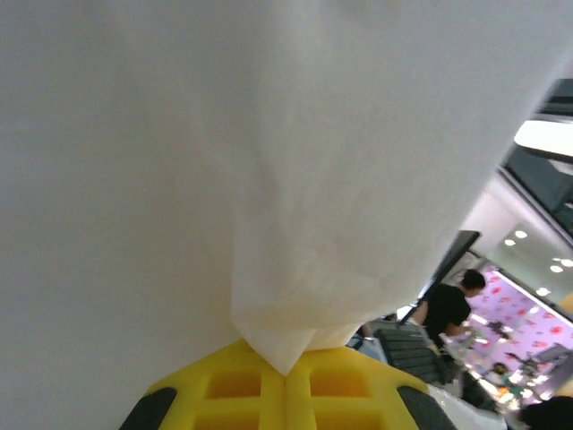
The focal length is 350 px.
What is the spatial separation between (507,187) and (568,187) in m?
0.463

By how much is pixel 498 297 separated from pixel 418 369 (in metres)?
2.808

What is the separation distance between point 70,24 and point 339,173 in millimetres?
103

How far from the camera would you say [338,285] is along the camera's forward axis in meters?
0.069

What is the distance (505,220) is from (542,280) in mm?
599

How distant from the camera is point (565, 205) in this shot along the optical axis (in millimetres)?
2987

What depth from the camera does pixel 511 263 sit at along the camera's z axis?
10.361 ft

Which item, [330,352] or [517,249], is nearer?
[330,352]

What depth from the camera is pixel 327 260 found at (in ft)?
0.220

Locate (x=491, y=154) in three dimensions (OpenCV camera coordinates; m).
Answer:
(0.039, -0.011, 0.065)

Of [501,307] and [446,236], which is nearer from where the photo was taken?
[446,236]

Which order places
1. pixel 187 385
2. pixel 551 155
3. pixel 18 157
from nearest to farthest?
pixel 187 385, pixel 18 157, pixel 551 155

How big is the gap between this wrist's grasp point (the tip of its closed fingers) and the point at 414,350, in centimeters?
84.4

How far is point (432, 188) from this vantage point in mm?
66

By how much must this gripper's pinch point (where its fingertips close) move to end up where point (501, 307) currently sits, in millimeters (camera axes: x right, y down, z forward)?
(1926, 764, 2951)

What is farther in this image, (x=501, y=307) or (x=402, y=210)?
(x=501, y=307)

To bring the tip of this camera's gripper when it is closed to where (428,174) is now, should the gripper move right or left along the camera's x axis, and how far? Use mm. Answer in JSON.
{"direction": "right", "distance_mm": 26}

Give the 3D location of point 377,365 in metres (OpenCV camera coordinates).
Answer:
(0.019, 0.030, 0.070)

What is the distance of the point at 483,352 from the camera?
115.91 inches

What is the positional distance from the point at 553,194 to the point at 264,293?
3780 millimetres

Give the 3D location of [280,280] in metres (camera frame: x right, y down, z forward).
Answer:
(0.000, 0.012, 0.067)

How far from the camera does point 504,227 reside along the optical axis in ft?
10.378

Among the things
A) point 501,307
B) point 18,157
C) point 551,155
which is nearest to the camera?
point 18,157

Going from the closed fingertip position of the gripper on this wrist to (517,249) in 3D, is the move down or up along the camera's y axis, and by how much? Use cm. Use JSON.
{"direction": "down", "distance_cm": 26.4}

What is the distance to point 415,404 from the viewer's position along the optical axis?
2.26 inches

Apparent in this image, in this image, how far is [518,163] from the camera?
122.35 inches
